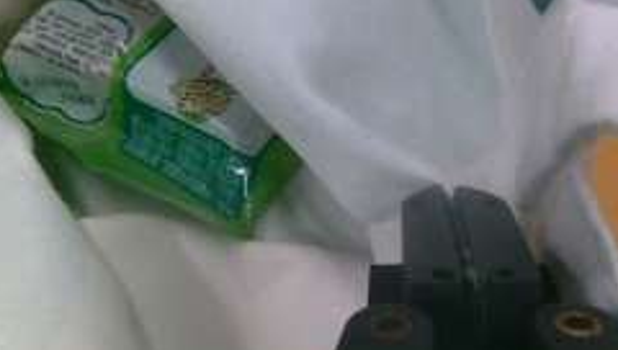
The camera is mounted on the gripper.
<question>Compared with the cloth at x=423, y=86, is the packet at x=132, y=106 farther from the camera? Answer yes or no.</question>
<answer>yes</answer>
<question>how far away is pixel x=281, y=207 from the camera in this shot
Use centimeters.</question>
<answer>around 15.4 cm</answer>
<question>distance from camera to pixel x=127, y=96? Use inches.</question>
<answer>around 6.7 in</answer>
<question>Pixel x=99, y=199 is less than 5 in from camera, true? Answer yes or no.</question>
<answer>no</answer>
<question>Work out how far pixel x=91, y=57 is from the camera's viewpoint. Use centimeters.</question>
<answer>around 17.5 cm</answer>
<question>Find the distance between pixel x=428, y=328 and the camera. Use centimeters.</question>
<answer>around 6.8 cm</answer>
